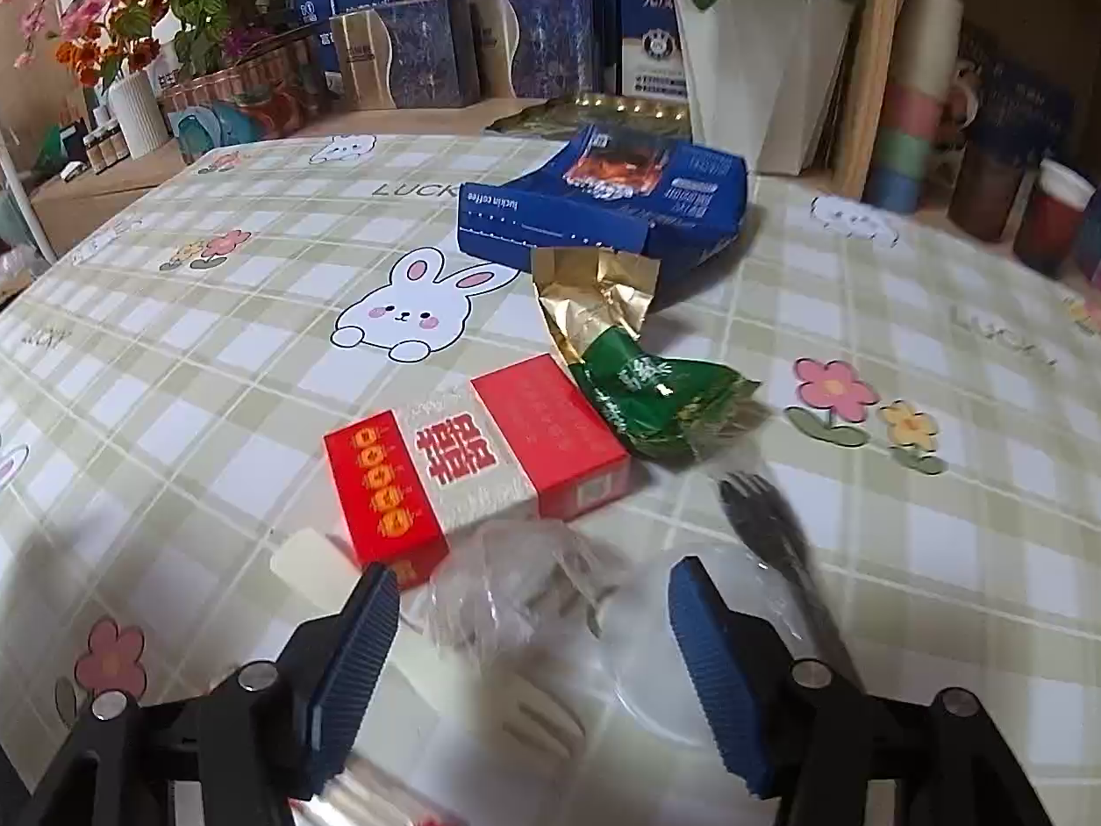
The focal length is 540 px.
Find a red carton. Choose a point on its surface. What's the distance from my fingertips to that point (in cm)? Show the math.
Where the fingertips would meet: at (541, 586), depth ≈ 12.9 cm
Red carton: at (509, 446), depth ≈ 17.0 cm
Forward = object depth − fingertip depth = 17.0 − 12.9 = 4.1 cm
Right of the fingertips ≈ -1.0 cm
Down from the fingertips ≈ -3.4 cm
Total distance = √(forward² + right² + down²) = √(4.1² + (-1.0)² + (-3.4)²) = 5.4 cm
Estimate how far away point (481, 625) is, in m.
0.145
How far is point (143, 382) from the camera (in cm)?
24.5
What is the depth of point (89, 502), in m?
0.191
